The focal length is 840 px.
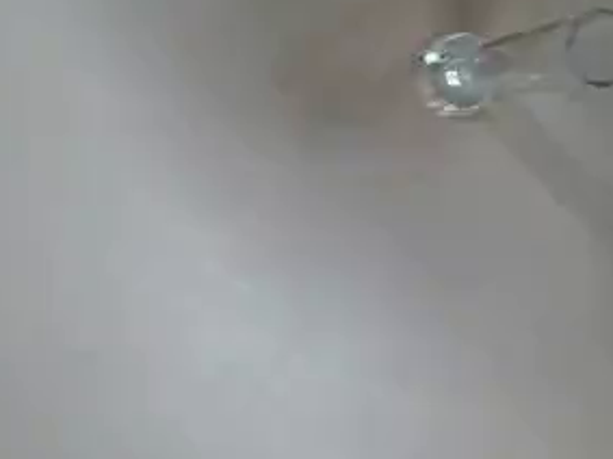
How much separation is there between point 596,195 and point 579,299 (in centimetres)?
7.6

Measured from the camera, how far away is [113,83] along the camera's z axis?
55.9 cm

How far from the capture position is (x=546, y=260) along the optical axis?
59.2 centimetres

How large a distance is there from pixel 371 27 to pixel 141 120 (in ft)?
0.535

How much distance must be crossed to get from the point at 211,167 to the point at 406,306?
166mm

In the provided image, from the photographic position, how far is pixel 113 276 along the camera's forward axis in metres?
0.576

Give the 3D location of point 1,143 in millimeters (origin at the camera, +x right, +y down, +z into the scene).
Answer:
(-198, -55, 560)

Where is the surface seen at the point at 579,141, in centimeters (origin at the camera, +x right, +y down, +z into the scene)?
(19.0, -6.1, 58.2)

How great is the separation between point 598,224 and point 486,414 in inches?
6.30

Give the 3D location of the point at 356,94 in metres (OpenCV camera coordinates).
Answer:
(0.034, -0.090, 0.568)

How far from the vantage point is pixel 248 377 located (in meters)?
0.592

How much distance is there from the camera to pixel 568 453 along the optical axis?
61.4 cm

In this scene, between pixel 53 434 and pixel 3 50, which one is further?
pixel 53 434

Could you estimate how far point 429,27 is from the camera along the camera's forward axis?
56.5 cm

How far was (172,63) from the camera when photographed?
1.834ft

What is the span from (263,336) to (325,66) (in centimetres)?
18.9

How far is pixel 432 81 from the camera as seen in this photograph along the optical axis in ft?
1.870

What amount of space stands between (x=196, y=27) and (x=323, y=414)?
0.280m

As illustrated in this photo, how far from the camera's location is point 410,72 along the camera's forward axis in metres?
0.569
